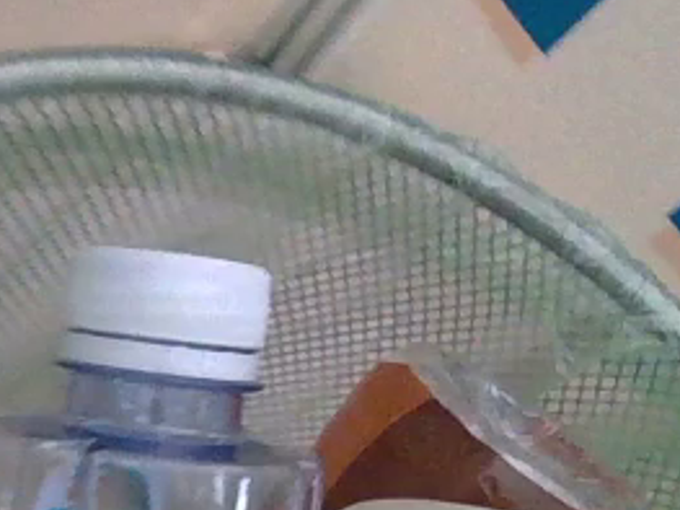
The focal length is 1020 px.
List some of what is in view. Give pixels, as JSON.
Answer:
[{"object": "clear bottle", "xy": [151, 508]}]

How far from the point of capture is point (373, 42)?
2.207 feet

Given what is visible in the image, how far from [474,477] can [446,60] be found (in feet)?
1.648

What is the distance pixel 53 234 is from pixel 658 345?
125 millimetres

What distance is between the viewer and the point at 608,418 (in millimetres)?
231

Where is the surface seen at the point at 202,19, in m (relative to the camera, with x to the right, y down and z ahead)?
(-0.084, -0.142, 0.627)

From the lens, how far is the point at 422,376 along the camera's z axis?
18.1 cm

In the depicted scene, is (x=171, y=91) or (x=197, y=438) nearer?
(x=197, y=438)

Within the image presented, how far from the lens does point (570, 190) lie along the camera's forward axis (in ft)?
2.010

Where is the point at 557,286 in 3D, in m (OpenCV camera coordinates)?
(0.044, 0.007, 0.221)

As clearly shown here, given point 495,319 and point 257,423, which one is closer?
point 495,319

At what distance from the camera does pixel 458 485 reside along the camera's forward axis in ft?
0.545

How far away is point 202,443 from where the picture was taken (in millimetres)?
149

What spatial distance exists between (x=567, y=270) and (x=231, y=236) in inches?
2.71

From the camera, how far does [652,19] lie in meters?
0.566

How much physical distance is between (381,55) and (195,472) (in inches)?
21.86

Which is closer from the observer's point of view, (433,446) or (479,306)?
(433,446)

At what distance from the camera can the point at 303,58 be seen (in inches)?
27.02
